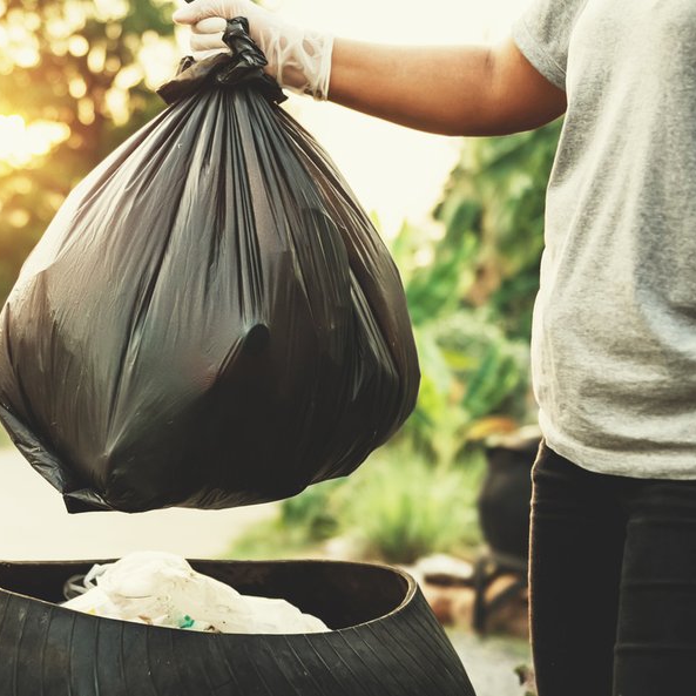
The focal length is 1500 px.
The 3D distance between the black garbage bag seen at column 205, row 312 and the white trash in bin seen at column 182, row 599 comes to 35 cm.
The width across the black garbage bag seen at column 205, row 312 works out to 41 cm.
